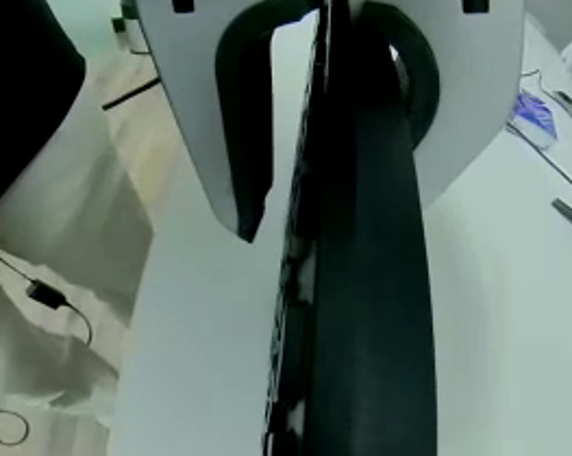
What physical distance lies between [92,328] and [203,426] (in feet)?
3.32

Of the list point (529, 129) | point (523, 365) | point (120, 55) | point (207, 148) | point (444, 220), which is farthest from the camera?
point (120, 55)

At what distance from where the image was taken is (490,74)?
0.245 feet

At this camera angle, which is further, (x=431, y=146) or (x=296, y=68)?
(x=296, y=68)

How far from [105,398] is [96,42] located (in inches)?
79.55

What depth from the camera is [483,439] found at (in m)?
0.14

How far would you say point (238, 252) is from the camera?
199 millimetres

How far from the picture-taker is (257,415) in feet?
0.47

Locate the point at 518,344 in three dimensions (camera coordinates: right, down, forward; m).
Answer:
(0.155, 0.069, 0.180)

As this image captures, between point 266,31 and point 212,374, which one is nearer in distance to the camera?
point 266,31

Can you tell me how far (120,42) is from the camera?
1858 mm

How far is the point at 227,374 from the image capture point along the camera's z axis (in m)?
0.15

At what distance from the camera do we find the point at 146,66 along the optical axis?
1.71m

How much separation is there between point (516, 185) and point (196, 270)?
28.1 centimetres

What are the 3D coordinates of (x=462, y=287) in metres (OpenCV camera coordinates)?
(0.117, 0.035, 0.201)

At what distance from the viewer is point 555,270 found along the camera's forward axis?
0.720 ft

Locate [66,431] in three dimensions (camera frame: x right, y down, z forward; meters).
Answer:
(-0.686, 0.580, 0.761)

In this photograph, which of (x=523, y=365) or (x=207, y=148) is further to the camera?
(x=523, y=365)

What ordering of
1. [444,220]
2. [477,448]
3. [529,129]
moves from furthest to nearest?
[529,129] → [444,220] → [477,448]

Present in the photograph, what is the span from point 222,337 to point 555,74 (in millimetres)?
661

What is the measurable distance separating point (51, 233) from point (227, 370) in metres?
0.32

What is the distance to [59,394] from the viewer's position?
17.06 inches

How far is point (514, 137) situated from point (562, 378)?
25.3 cm
